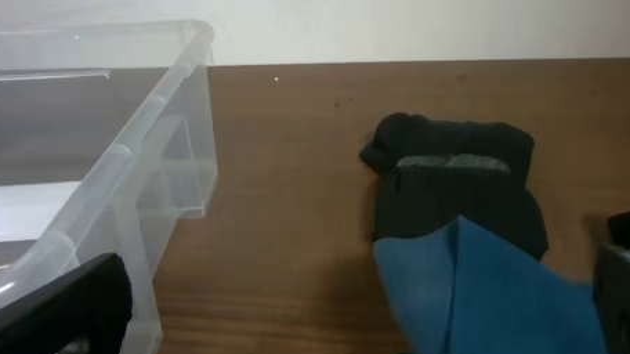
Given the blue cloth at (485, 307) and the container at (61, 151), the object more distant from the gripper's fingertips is the container.
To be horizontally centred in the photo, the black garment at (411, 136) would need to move left.
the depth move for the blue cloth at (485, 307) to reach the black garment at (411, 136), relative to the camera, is farther
